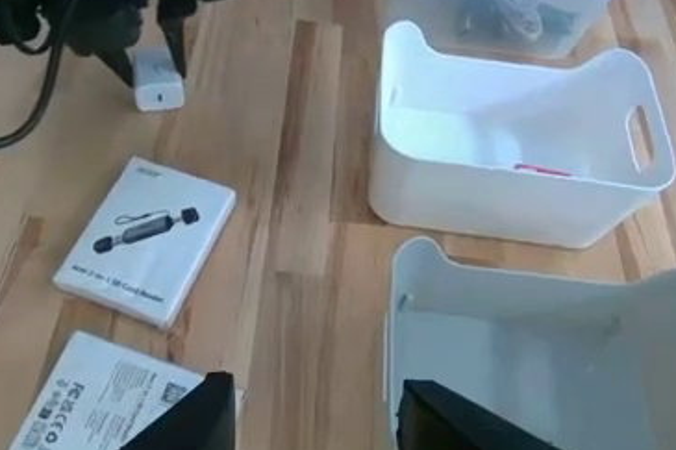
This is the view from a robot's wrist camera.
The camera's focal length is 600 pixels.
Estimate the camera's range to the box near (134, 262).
Somewhere near 15.9 inches.

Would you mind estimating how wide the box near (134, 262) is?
The box near (134, 262): about 3.4 inches.

